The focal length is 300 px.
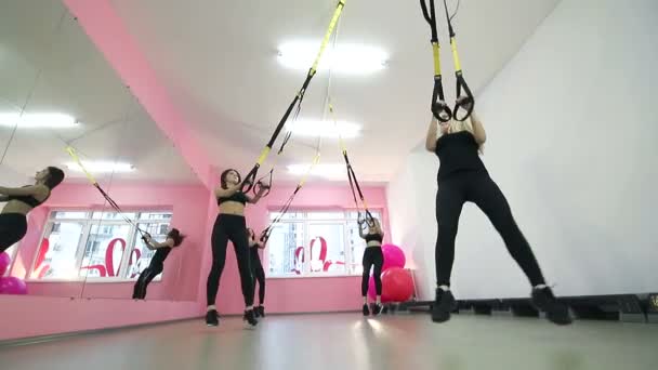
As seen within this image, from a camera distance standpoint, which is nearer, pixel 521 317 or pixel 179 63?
pixel 521 317

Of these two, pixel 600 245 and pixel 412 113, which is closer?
pixel 600 245

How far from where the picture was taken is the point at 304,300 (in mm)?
6547

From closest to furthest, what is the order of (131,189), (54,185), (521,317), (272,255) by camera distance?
(54,185) → (521,317) → (131,189) → (272,255)

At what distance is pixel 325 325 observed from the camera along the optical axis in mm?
2885

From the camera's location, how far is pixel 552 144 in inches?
119

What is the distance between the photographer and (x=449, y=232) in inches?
68.4

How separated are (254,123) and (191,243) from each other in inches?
91.2

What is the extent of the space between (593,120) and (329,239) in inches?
222

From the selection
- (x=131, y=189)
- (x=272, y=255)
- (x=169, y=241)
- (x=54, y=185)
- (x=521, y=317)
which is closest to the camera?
(x=54, y=185)

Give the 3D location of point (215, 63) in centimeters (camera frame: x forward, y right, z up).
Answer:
(381, -145, 156)

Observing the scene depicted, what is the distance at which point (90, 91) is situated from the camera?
2.94 meters

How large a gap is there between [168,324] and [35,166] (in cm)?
279

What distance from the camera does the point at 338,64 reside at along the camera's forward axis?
3.90m

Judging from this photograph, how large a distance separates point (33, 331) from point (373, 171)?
611cm

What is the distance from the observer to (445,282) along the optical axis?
1647 millimetres

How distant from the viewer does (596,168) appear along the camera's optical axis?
8.41ft

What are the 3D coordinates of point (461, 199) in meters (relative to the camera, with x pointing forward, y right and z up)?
(1.79, 0.80, -0.09)

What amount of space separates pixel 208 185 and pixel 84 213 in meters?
3.51

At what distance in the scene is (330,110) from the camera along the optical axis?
4785 mm

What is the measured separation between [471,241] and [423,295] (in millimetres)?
1942

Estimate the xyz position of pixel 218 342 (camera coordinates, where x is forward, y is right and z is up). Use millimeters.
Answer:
(1791, -670, -951)

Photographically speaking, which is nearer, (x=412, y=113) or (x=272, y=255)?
(x=412, y=113)
